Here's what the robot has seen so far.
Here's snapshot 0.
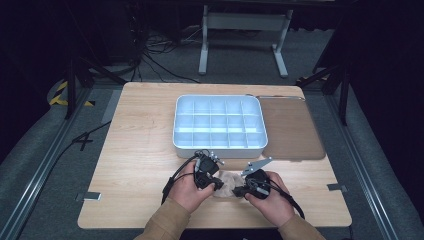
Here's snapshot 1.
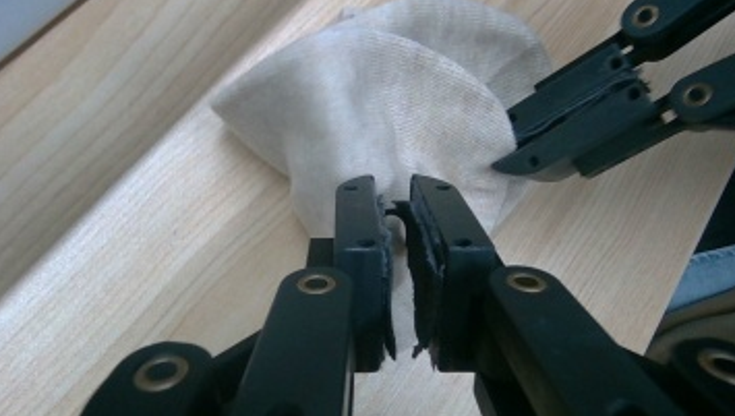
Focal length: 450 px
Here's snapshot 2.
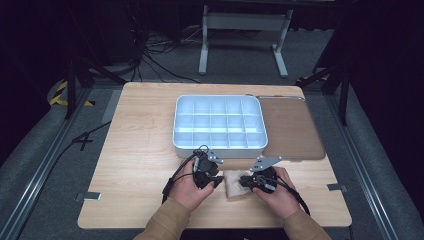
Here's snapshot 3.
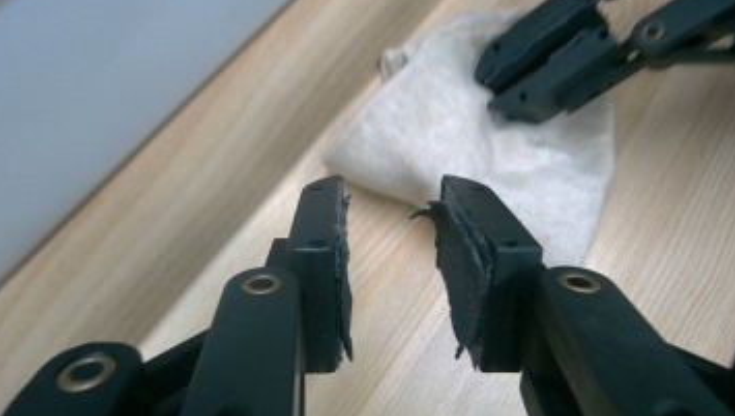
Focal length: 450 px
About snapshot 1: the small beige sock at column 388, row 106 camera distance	101mm
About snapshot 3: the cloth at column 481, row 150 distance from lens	138mm
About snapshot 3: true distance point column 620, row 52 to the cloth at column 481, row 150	47mm
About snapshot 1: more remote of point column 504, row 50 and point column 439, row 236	Point column 504, row 50
